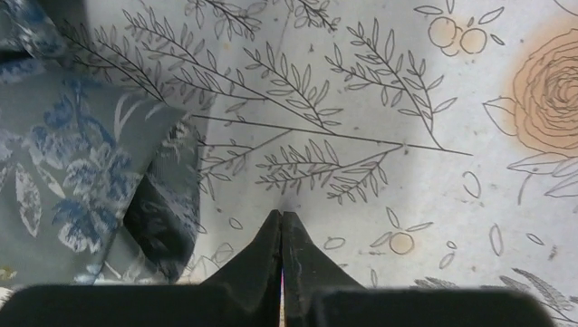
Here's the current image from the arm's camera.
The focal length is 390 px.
200 millimetres: is point 158,236 farther than that from the camera? True or false?
false
Which of point 416,176 and point 144,138 is the camera farther from?
point 416,176
Calculate the distance from point 158,236 to point 416,176. No need to be exact. Don't use digits.
ninety-four millimetres
So how far away from us is point 149,173 in this picture? No need to be exact. Don't use digits.
one hundred twenty-seven millimetres
Could you estimate how far point 83,39 is from the camera? No need to be exact. Don't use digits.
one hundred forty-two millimetres
how far away is point 83,39 from point 458,9
No need to be exact. Don't use digits.
one hundred thirty millimetres
How far off is point 458,9 from whoever took this picture? No need to be exact. Don't use digits.
one hundred twenty-seven millimetres
I'd like the distance from the camera to point 145,46. No need to be exact. Don't use digits.
one hundred forty millimetres
